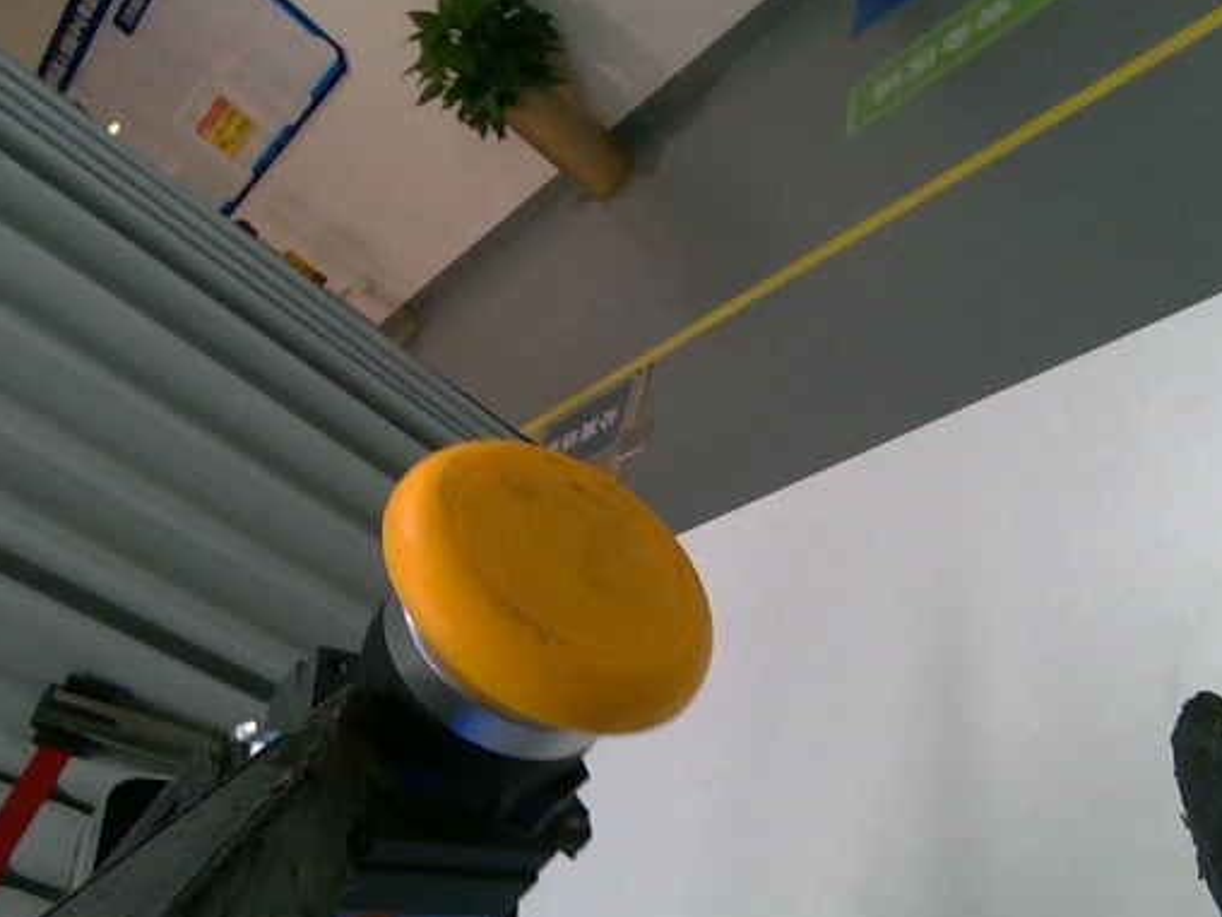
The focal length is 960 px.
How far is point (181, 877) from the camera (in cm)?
6.9
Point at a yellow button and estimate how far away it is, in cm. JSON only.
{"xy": [542, 581], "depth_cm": 9.1}
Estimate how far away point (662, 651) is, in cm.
9.4
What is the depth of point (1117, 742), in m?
0.381
